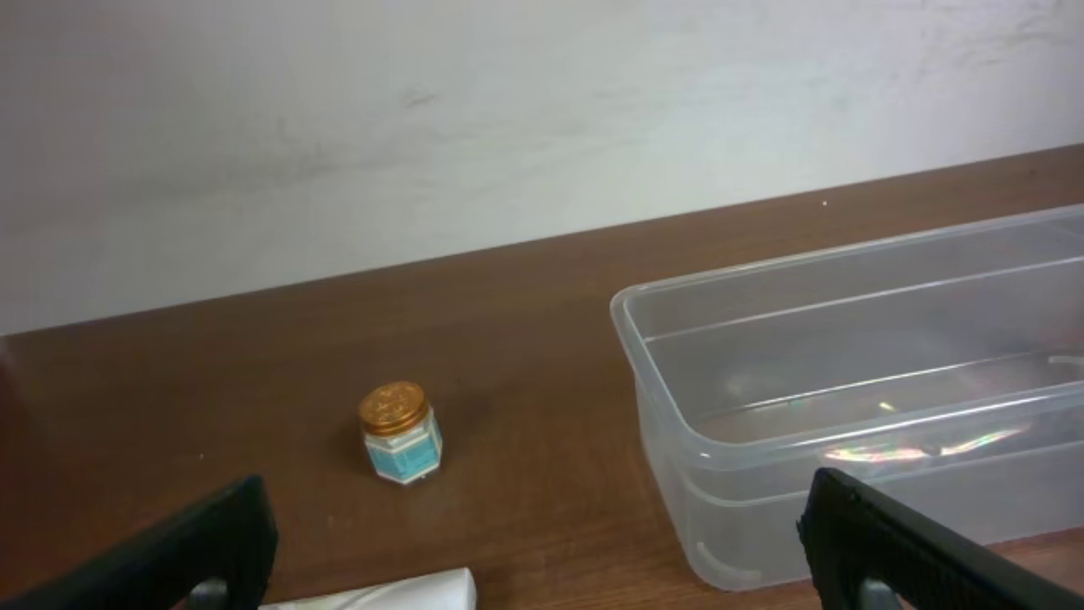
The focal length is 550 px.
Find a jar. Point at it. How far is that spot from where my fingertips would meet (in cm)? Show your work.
Where the fingertips would meet: at (538, 501), depth ≈ 9.5 cm
Jar: at (403, 443), depth ≈ 31.5 cm
Forward = object depth − fingertip depth = 31.5 − 9.5 = 22.0 cm
Right of the fingertips ≈ -7.9 cm
Down from the fingertips ≈ 4.5 cm
Distance = √(forward² + right² + down²) = √(22.0² + (-7.9)² + 4.5²) = 23.8 cm
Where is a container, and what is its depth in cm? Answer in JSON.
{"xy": [874, 358], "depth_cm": 34.3}
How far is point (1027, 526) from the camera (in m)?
0.246
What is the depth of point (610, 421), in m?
0.357
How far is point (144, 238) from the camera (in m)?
0.568
